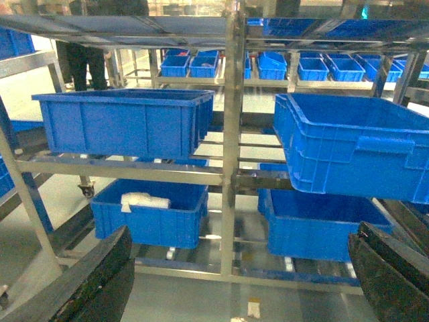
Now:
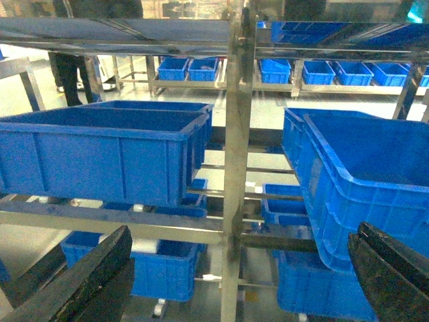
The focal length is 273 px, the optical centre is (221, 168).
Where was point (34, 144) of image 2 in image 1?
[80, 112]
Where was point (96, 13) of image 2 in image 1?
[137, 12]
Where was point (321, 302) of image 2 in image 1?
[302, 246]
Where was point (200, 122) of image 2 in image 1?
[204, 98]
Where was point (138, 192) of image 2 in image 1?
[158, 147]
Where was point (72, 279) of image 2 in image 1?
on the gripper
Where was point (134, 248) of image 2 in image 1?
[150, 204]
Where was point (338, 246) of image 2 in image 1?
[303, 172]
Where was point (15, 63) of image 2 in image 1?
[45, 55]
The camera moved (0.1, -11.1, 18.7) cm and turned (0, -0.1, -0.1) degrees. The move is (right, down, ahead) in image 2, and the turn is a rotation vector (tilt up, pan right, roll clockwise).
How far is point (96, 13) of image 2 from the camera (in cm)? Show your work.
Match in image 1: (137, 12)
Lens distortion: small
Corrected for the turn = (137, 12) rotated by (0, 0.1, 0.1) degrees = (138, 12)
Parallax in x = 138 - 96 = 42 px
Pixels from centre = 138 - 221 = -83 px
Depth = (focal length × move right - pixels from centre × move ahead) / parallax = (273 × 0.1 - (-83) × 18.7) / 42 = (27.3 - (-1552.1)) / 42 = 1579.4 / 42 = 37.6 cm
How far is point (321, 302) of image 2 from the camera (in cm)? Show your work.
Match in image 1: (302, 246)
Lens distortion: small
Corrected for the turn = (302, 246) rotated by (0, 0.1, 0.1) degrees = (302, 246)
Parallax in y = 246 - 302 = -56 px
Pixels from centre = 246 - 168 = 78 px
Depth = (focal length × move down - pixels from centre × move ahead) / parallax = (273 × (-11.1) - 78 × 18.7) / (-56) = (-3030.3 - 1458.6) / (-56) = -4488.9 / (-56) = 80.2 cm
